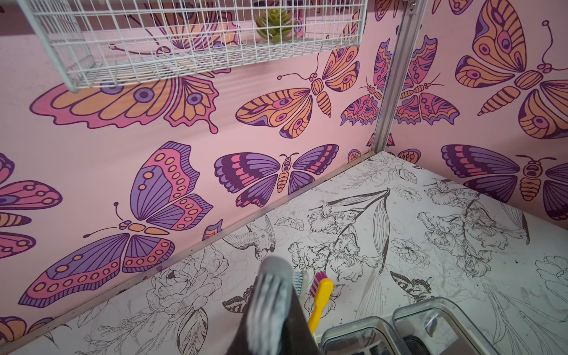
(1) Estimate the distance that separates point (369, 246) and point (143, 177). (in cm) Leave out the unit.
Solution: 43.3
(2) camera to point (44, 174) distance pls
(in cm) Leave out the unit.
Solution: 26.1
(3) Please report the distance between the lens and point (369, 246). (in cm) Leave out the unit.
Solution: 39.7
